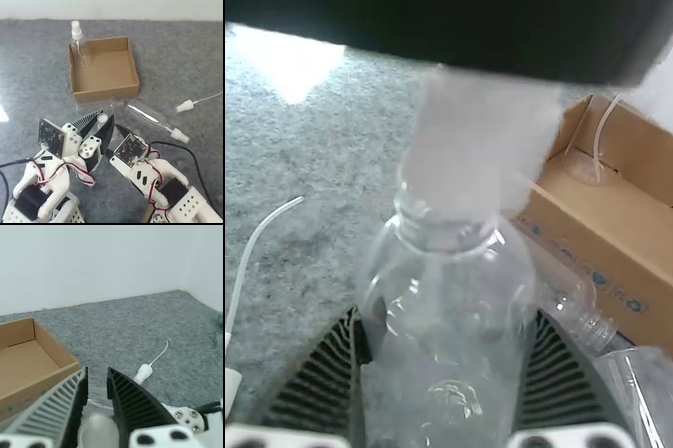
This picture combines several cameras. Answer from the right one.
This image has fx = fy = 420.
(1) How far would I have to move to get from the bare bottle at pixel (576, 309) to the spot at (666, 247) in a straight line (mm)? Return JSON.
Solution: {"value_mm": 105}
(2) Give me the depth of the bare bottle at pixel (576, 309). In mm, please. Return JSON.
Solution: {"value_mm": 240}
(3) What is the distance between the camera and the spot at (308, 237) (mm)? Return JSON.
Solution: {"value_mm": 239}
